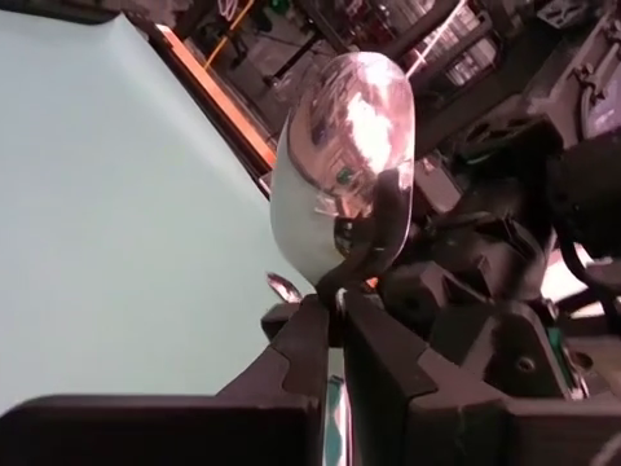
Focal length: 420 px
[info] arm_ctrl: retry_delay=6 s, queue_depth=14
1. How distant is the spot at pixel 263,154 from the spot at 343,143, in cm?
About 56.7 centimeters
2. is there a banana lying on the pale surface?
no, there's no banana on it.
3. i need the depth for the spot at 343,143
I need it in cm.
About 9.8 centimeters
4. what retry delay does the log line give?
the log line gives a retry delay of 6 s.
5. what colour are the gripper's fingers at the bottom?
black or very dark
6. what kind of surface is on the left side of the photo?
it's a plain, pale, smooth surface that looks like a tabletop.
